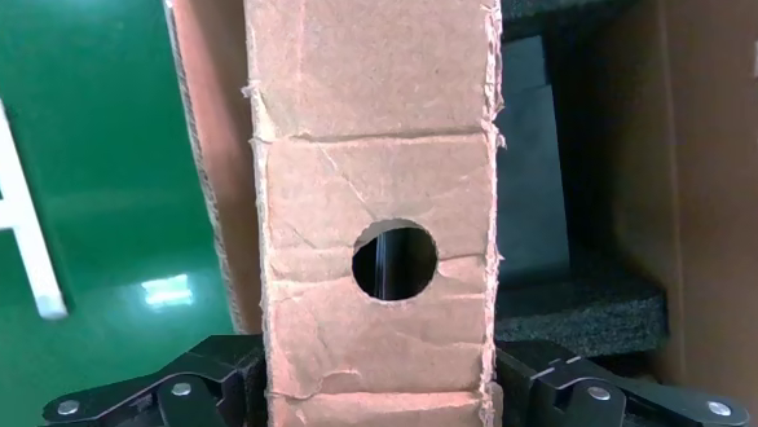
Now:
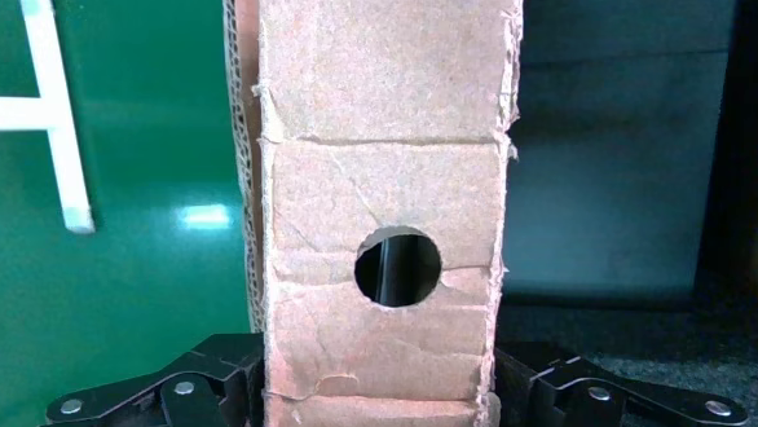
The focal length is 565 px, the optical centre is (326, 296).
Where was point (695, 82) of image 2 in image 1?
[529, 112]
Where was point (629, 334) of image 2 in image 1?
[520, 304]
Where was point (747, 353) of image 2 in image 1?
[601, 301]
